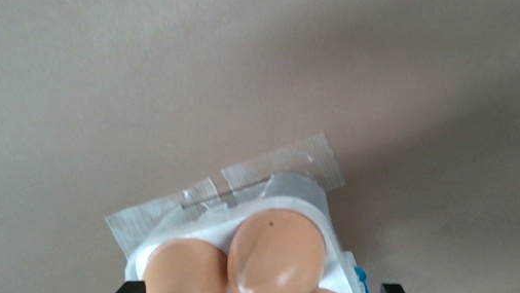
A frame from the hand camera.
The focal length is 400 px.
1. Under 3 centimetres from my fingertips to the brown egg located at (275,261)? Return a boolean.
True
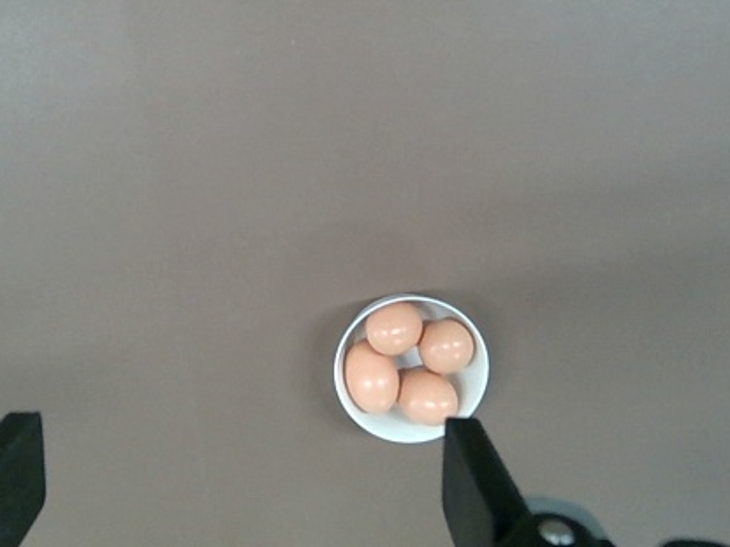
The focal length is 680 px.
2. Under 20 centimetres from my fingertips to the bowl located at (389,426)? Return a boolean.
False
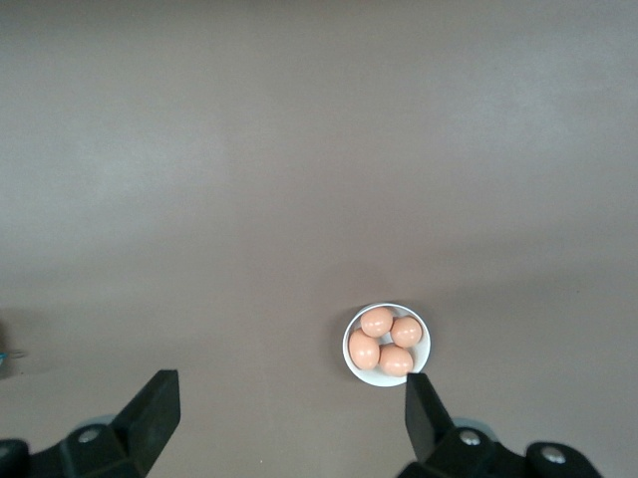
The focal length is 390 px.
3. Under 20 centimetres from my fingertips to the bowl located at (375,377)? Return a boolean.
False
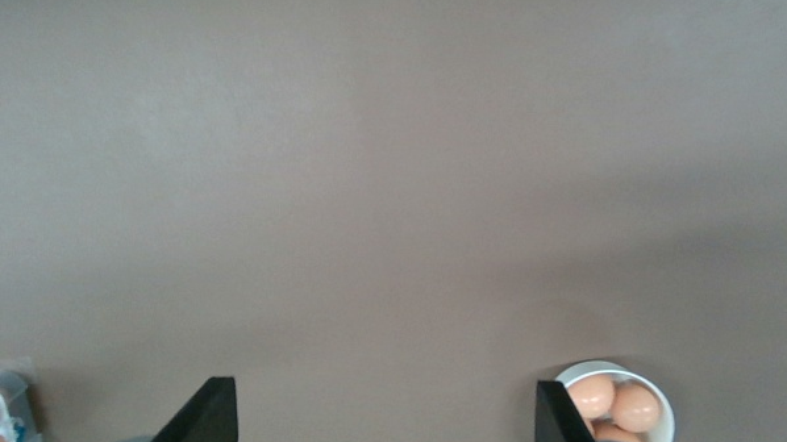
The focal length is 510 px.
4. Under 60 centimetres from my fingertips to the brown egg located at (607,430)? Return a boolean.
True
